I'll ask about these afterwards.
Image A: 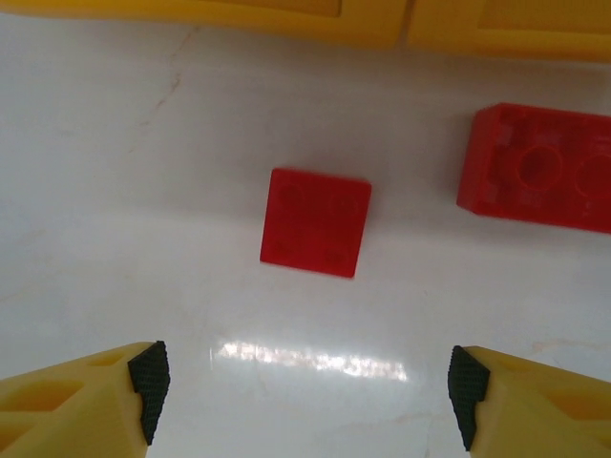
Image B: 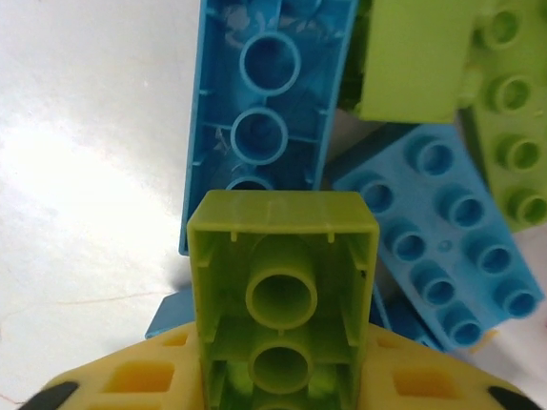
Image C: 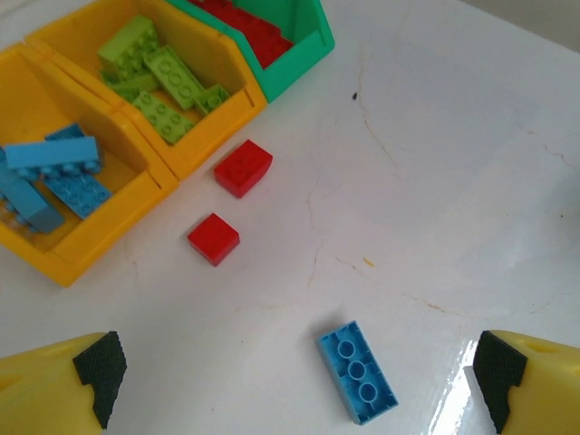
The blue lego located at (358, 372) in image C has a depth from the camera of 26.1 cm.
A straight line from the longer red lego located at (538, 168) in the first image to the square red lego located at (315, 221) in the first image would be 6.6 cm long.
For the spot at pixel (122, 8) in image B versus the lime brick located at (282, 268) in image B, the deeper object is the spot at pixel (122, 8) in image B.
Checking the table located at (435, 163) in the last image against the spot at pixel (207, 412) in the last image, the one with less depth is the spot at pixel (207, 412) in the last image.
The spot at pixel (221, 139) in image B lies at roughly 9.2 cm from the camera.
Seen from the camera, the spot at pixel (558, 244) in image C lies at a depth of 34.0 cm.
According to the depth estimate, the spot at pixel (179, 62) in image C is 37.1 cm from the camera.
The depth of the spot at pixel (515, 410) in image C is 7.8 cm.
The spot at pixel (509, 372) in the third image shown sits 7.9 cm from the camera.
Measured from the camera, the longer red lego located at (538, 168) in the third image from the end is 10.6 cm away.
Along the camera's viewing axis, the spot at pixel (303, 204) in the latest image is 34.1 cm out.
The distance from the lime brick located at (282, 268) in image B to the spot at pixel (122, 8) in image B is 8.1 cm.
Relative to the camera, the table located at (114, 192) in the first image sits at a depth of 14.4 cm.
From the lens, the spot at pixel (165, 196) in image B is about 11.4 cm away.
